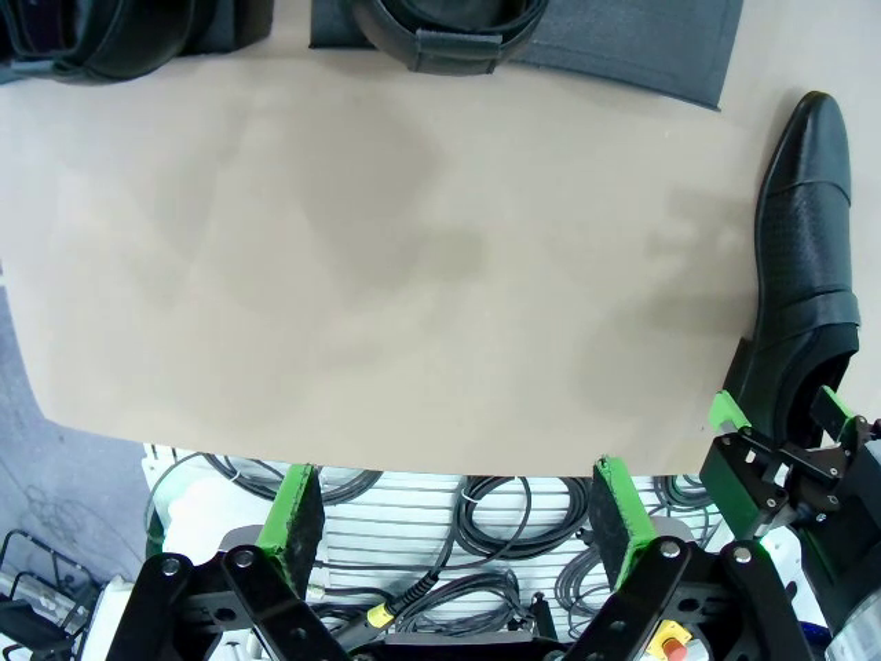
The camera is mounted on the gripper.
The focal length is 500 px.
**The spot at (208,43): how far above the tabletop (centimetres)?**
Around 6.2 centimetres.

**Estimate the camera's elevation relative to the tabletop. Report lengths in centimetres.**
Around 30.2 centimetres.

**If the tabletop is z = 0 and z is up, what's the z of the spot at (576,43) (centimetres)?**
Around 6.2 centimetres.

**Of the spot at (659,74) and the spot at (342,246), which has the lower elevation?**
The spot at (342,246).

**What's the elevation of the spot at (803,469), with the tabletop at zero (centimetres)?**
Around 16.1 centimetres.

